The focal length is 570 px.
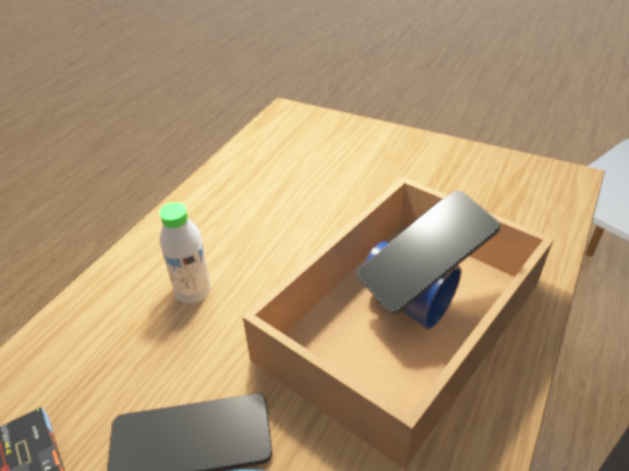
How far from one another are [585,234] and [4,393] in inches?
28.86

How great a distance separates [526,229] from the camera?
25.92 inches

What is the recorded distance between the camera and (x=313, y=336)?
0.639 m

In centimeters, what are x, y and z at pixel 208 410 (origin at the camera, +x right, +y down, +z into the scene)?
(-10.7, 17.8, 56.5)

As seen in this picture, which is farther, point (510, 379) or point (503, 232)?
point (503, 232)

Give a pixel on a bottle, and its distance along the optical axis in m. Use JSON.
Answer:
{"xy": [183, 254], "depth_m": 0.633}

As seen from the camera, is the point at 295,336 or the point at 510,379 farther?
the point at 295,336

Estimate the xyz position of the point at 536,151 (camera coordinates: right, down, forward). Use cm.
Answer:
(96.7, -36.5, 249.7)

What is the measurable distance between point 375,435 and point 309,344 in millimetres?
140

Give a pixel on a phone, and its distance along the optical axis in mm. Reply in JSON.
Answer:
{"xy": [188, 439], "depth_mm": 541}

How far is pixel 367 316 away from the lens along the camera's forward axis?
659 mm

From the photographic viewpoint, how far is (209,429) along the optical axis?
549 mm

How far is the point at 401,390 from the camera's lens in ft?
1.914

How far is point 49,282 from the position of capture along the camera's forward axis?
197.3 centimetres

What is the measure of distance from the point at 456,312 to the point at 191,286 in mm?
313

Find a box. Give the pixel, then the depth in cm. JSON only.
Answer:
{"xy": [23, 466], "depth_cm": 50.9}

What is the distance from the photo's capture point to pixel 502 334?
640 millimetres

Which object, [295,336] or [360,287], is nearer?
[295,336]

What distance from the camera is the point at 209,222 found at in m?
0.800

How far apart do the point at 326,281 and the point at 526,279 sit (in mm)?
222
